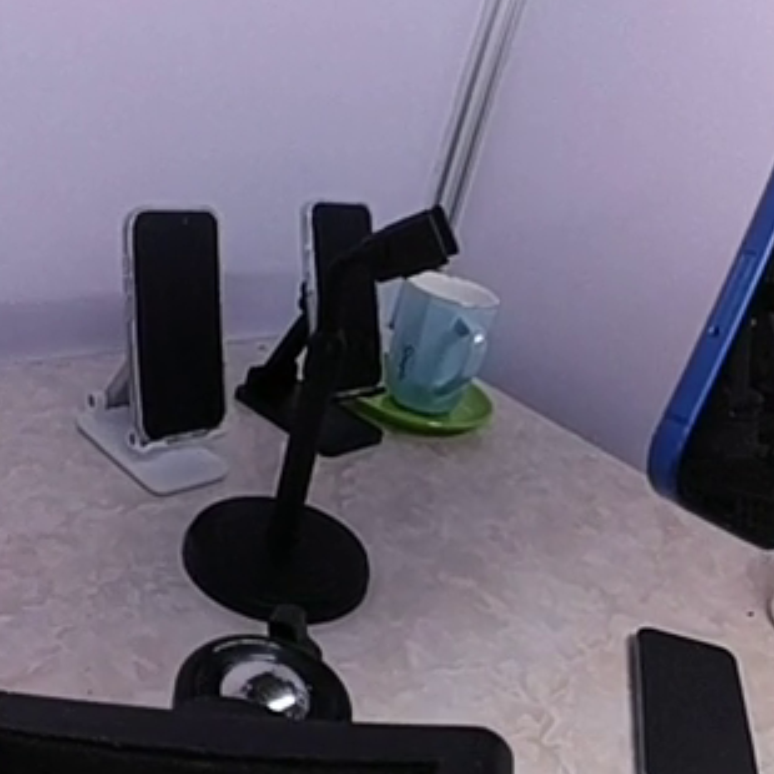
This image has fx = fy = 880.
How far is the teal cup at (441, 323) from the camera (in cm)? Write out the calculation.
Physical span ~ 12.4 cm
Edge pixels: (418, 410), (454, 277)
Apparent span = sqrt((454 - 418)**2 + (410 - 277)**2) = 138 px
Depth = focal length * physical span / apparent span = 880 * 12.4 / 138 = 79.1 cm
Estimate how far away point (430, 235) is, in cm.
43.6
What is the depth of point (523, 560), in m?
0.611
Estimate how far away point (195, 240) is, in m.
0.552
